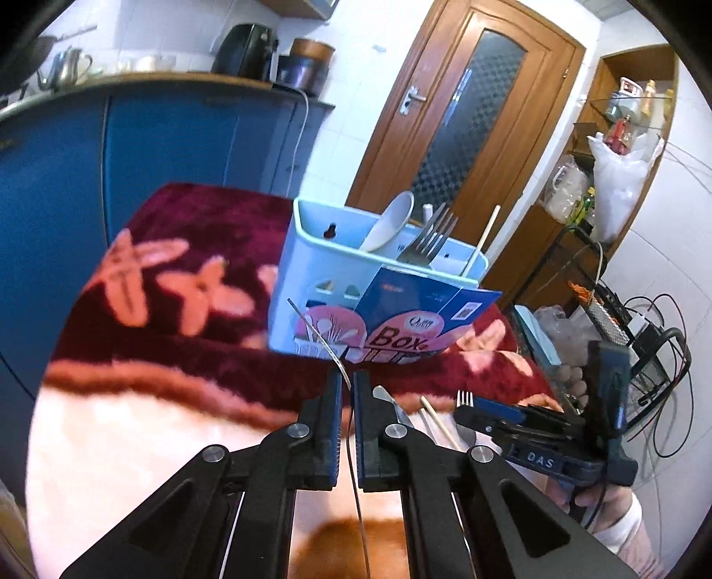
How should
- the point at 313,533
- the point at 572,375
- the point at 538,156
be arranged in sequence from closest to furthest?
the point at 313,533 < the point at 572,375 < the point at 538,156

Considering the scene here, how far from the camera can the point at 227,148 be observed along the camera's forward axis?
2.334 feet

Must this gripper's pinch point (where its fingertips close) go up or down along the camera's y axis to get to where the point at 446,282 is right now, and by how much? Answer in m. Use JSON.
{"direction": "up", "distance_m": 0.050}

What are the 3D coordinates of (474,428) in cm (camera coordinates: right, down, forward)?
(10.8, 10.7, 20.4)

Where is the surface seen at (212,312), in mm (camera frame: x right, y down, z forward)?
(-125, 7, 229)

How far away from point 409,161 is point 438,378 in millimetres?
1370

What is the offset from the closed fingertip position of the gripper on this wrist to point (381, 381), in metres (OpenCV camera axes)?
(0.028, 0.033, 0.104)

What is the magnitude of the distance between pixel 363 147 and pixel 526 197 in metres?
0.95

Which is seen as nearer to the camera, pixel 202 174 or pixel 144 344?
pixel 144 344

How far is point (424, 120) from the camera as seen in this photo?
1.16m

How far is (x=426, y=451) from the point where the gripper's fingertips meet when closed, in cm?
6.8

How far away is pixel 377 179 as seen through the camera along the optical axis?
141.2cm

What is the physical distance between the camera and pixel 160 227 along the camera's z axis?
0.28 m

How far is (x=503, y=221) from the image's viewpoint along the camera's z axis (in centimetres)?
133.0

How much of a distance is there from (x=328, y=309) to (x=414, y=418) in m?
0.12

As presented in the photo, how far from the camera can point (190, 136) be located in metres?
0.53

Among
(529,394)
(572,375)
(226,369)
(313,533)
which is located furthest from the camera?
(572,375)

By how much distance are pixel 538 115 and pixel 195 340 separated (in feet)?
5.55

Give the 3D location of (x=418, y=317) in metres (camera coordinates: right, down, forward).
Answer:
(0.051, 0.010, 0.203)

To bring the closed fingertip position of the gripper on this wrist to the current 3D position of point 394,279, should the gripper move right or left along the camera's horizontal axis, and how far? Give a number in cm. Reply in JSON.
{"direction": "right", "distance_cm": 2.8}

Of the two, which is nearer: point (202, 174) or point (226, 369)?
point (226, 369)

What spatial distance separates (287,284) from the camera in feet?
0.60

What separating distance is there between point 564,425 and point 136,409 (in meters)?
0.35

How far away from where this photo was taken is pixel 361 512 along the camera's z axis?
5.67 inches

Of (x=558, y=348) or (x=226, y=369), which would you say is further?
(x=558, y=348)

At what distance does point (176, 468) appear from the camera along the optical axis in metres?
0.12

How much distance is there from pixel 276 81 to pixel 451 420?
1448 mm
